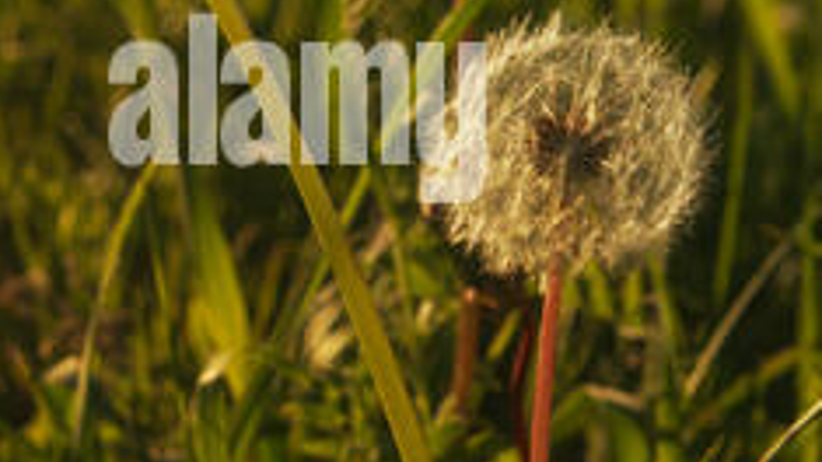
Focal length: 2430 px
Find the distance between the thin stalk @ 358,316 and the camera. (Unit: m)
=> It's roughly 0.383 m from the lens.
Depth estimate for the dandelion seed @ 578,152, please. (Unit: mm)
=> I'd estimate 396 mm.
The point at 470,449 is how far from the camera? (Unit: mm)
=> Depth: 514 mm.
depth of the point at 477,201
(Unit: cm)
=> That's 40.5 cm.
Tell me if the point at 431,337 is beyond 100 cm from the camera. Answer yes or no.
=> No.
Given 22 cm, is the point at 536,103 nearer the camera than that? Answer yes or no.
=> No.
